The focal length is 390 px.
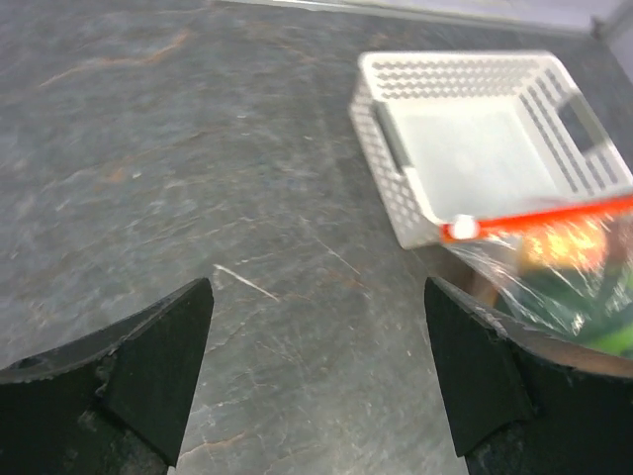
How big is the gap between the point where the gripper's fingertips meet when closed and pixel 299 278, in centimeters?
23.3

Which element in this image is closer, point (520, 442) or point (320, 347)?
point (520, 442)

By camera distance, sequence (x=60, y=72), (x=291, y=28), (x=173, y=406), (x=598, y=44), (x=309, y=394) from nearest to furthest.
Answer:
(x=173, y=406)
(x=309, y=394)
(x=60, y=72)
(x=291, y=28)
(x=598, y=44)

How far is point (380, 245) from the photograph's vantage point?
41.8 cm

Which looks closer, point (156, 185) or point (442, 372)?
point (442, 372)

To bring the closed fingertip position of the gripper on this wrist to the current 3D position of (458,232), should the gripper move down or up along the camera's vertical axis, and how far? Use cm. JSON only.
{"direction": "up", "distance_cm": 2.2}

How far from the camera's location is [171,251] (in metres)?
0.360

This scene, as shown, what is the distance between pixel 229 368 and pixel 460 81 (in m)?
0.436

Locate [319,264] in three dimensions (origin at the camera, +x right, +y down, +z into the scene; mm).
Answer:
(-3, 28, 392)

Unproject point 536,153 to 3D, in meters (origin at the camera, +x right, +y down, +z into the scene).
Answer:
(0.301, -0.117, 0.539)

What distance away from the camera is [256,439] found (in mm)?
314

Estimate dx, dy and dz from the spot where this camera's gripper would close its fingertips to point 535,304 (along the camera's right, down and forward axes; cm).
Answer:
(15.6, 3.0, 12.8)

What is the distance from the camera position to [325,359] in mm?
355

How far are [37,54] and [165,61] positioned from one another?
0.128 m

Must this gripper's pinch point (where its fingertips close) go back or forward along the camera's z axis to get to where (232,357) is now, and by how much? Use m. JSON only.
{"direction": "forward", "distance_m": 0.186}

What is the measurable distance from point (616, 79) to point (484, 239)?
65.4 centimetres

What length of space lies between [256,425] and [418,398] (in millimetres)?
152

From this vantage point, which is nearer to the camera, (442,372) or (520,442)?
(520,442)

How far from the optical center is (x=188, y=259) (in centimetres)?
36.1

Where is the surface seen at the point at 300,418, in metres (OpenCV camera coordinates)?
(-0.019, 0.155, 0.329)

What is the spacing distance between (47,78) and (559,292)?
20.48 inches

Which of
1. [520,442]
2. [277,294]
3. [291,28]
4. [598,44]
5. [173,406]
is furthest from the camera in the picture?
[598,44]

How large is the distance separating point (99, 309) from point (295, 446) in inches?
7.93

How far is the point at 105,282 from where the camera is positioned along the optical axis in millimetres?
334

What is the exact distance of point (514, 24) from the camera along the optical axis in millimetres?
670

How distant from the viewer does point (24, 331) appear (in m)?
0.305

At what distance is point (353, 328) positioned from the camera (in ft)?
1.225
